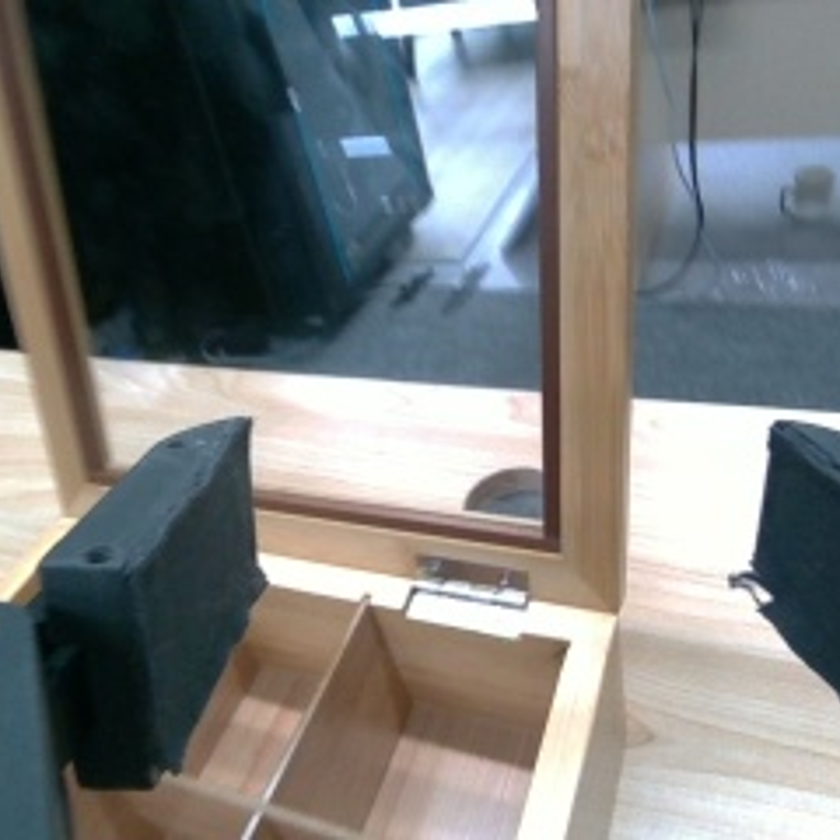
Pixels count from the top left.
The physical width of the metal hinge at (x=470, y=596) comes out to 2.1 centimeters.
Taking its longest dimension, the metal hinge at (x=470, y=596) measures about 3.8 centimeters.
